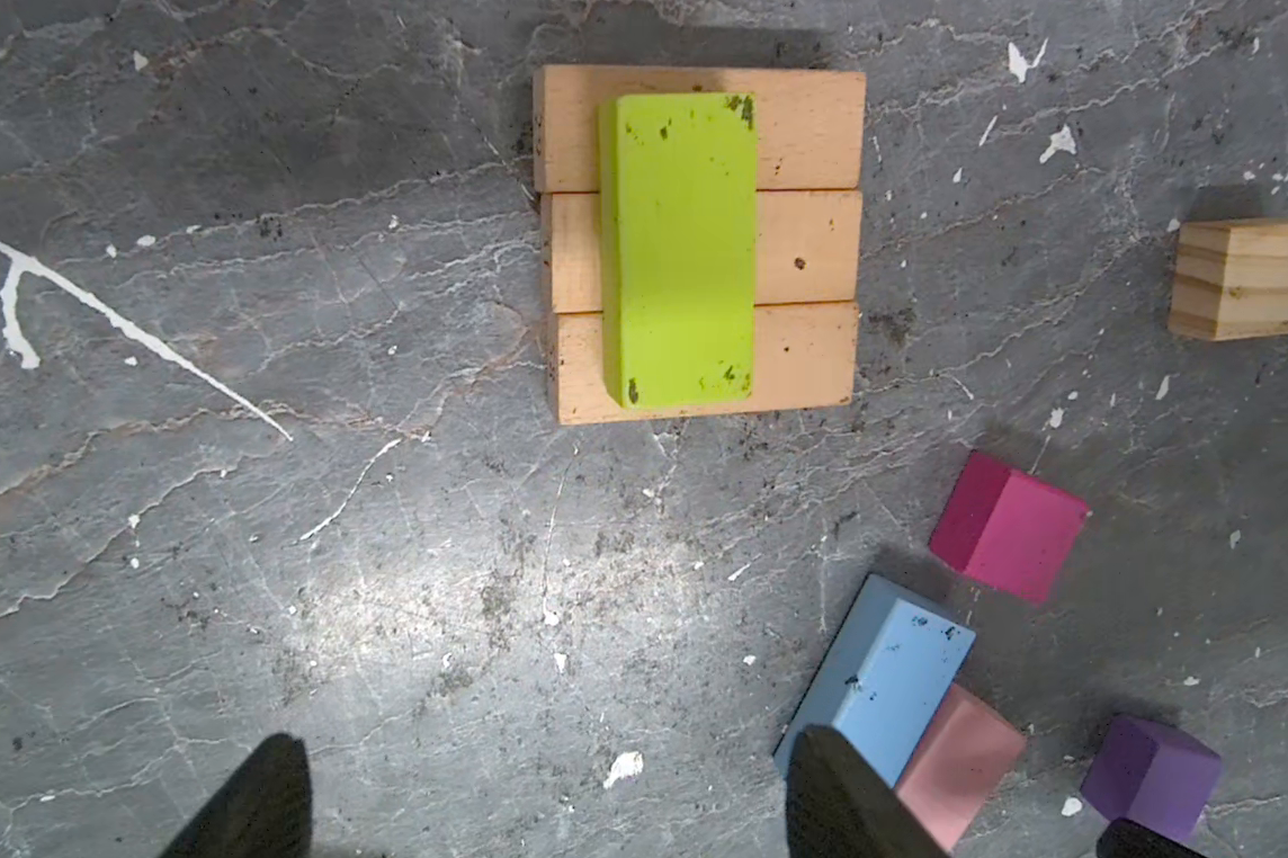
[request] If a tape measure were stretched from the tan cube seen at (1241, 278) to the tower, which way would it unroll in the image, left or right?
A: left B: right
[reply] A
[request] In the picture, if the tan cube seen at (1241, 278) slid a little to the right, would the sideways gap between the tan cube seen at (1241, 278) and the tower widen?
A: no B: yes
[reply] B
